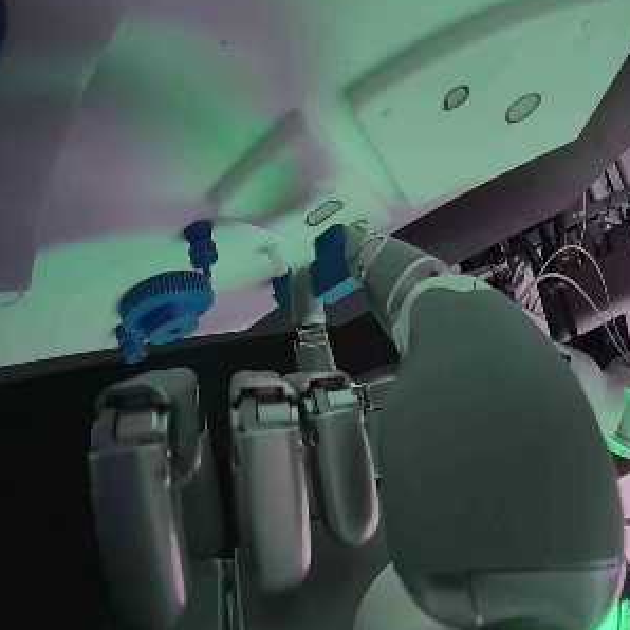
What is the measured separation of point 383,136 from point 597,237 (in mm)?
1460

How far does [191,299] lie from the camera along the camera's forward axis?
17.7 centimetres

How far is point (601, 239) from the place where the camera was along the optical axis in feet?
2.765

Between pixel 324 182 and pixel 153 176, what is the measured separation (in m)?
0.075

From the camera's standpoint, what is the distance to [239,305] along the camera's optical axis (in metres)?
0.269

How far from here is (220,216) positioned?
5.48 inches

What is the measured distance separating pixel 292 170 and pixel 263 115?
2.5 cm

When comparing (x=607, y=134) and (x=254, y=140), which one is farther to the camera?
(x=607, y=134)

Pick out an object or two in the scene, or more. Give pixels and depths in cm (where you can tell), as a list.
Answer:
- gear [159, 305]: 16.3 cm
- small blue block [335, 286]

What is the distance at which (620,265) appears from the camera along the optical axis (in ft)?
2.538

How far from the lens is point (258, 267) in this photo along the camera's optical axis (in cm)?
21.3

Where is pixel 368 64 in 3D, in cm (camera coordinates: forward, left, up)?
(8.6, -1.5, 7.1)

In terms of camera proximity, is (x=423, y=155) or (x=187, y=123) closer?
(x=187, y=123)

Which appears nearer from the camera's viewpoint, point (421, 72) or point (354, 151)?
point (421, 72)

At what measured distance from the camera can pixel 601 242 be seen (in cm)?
84.3

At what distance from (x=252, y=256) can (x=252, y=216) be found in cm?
6.0

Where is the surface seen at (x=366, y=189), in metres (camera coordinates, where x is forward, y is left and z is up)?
(0.155, -0.028, 0.057)

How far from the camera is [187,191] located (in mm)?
113
